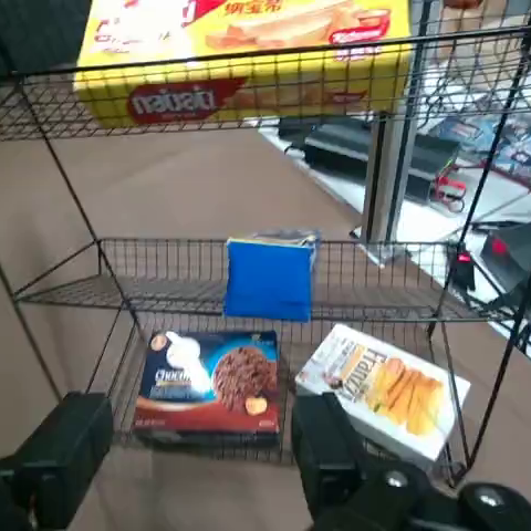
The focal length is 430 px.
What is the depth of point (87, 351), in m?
0.60
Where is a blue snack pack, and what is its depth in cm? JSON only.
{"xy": [269, 287], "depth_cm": 28.5}
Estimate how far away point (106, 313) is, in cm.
64.9
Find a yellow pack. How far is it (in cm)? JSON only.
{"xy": [210, 66], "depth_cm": 24.2}
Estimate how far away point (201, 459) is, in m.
0.48
